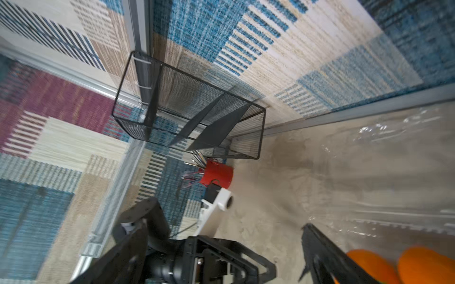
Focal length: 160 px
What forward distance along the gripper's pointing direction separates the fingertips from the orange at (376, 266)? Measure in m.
0.037m
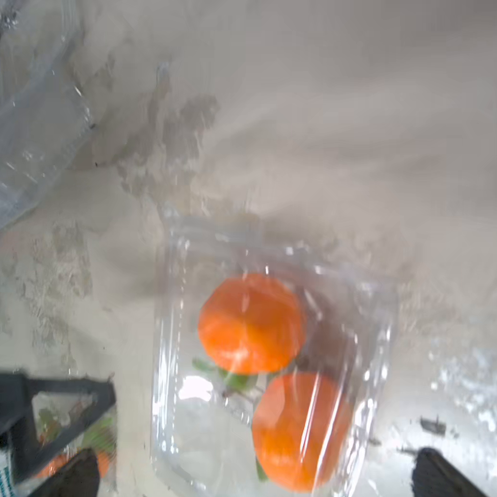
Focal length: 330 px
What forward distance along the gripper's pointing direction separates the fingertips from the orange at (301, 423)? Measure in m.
0.080m
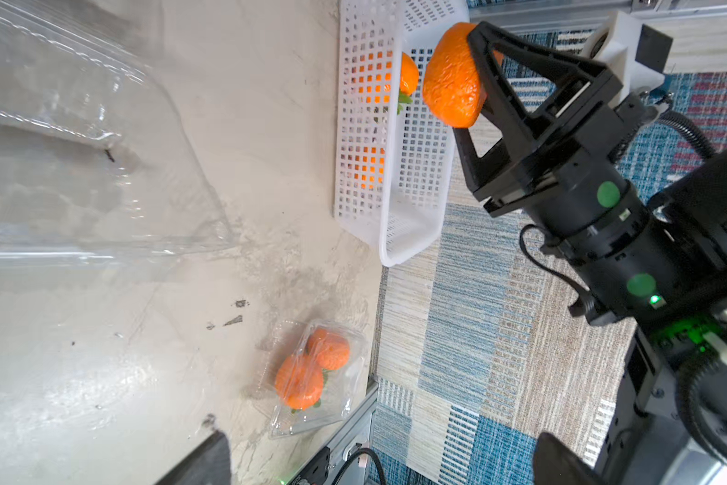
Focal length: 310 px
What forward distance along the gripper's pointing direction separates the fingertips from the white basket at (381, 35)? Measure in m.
0.351m
